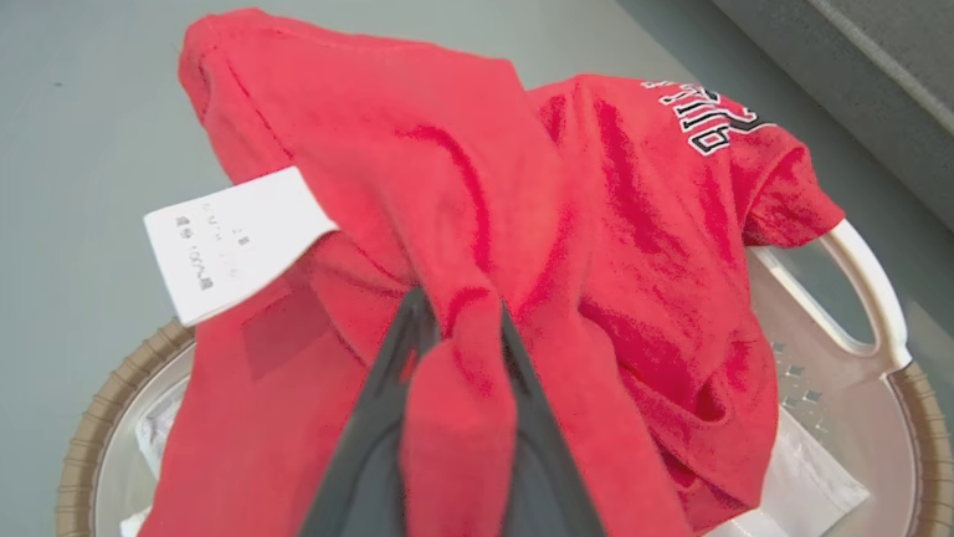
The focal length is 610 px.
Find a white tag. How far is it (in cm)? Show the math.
Pixel: (232, 236)
Endpoints: (162, 273), (320, 208)
Apparent size = √((320 − 162)² + (273 − 208)²) = 171 px
True size ≈ 3.2 cm
Depth = focal length × true size ÷ apparent size = 610 × 3.2 ÷ 171 = 11.4 cm
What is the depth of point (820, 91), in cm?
38.8
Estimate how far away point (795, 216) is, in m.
0.232
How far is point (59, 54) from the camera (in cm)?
44.4
